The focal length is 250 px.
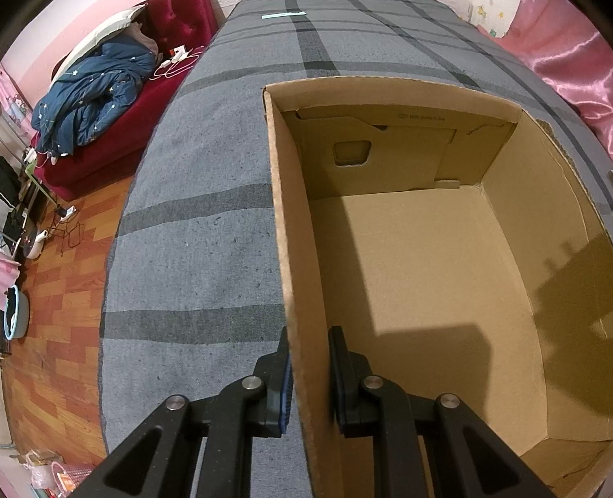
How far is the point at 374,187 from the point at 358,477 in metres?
0.239

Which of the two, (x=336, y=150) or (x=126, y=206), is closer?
(x=336, y=150)

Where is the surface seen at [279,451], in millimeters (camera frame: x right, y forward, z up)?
(-19, 132, -140)

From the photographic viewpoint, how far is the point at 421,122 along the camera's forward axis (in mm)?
157

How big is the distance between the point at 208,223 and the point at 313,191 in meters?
0.100

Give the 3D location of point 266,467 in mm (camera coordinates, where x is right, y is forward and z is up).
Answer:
(-30, 125, -153)

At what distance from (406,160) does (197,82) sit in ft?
1.396

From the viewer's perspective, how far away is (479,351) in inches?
6.05

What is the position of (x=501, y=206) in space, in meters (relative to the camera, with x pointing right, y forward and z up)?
(0.199, 0.198, 0.049)

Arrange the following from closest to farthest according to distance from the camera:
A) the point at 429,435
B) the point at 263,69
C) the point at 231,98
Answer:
the point at 429,435 → the point at 231,98 → the point at 263,69

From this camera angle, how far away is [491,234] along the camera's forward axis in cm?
20.0

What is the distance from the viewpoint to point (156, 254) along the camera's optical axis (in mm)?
211

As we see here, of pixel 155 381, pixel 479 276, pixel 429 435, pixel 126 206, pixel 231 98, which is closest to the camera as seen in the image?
pixel 429 435

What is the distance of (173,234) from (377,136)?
200mm

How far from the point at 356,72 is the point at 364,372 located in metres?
0.442

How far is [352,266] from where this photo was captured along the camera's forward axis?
194mm

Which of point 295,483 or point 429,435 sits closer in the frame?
point 429,435

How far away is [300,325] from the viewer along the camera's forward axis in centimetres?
7.1

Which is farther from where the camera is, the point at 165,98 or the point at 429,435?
the point at 165,98

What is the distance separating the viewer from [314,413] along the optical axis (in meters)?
0.060

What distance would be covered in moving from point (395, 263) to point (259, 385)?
6.00 inches

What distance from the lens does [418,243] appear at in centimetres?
19.9

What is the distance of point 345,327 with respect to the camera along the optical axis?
0.566ft
